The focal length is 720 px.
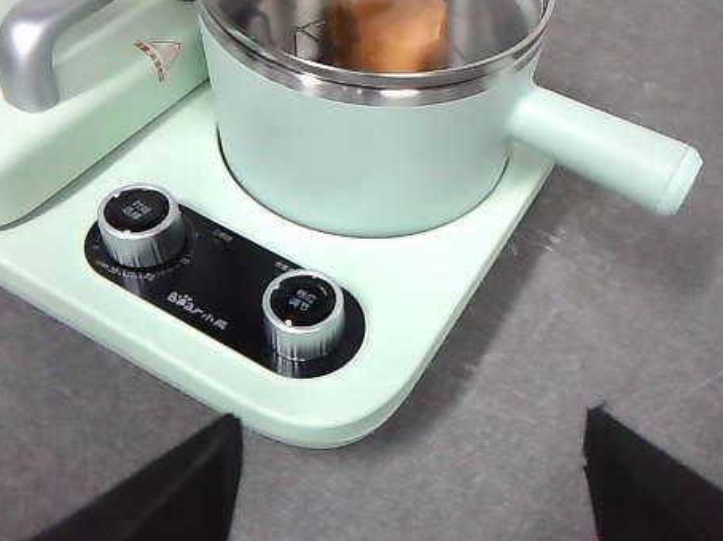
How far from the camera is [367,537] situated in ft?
1.011

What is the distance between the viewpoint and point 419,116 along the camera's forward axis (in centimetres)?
28.3

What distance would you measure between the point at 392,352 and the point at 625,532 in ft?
0.665

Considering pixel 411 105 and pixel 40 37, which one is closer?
pixel 411 105

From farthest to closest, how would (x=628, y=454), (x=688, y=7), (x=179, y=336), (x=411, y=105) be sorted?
(x=688, y=7)
(x=179, y=336)
(x=411, y=105)
(x=628, y=454)

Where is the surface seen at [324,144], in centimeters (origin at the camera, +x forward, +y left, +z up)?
(29.8, 1.5, 5.2)

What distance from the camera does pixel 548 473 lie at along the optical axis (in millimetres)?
328

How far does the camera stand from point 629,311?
0.386 metres

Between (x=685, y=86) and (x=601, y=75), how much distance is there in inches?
2.47

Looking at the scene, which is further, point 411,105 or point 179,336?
point 179,336

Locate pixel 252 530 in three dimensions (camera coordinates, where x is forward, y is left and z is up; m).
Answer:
(0.309, 0.046, -0.110)

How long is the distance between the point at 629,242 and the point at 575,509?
0.171m

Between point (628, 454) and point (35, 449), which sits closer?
point (628, 454)

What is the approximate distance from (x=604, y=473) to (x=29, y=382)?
1.006 ft

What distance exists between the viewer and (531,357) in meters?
0.366

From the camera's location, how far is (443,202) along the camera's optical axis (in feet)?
1.094

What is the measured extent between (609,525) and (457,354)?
260mm

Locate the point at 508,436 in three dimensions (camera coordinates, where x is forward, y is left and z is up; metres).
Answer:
(0.339, -0.070, -0.079)

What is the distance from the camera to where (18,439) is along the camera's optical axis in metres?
0.329

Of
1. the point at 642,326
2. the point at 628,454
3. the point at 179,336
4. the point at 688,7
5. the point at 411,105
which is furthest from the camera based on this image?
the point at 688,7

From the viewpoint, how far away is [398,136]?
0.953 ft

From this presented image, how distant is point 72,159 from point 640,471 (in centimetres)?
31.0

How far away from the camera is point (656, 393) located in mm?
355
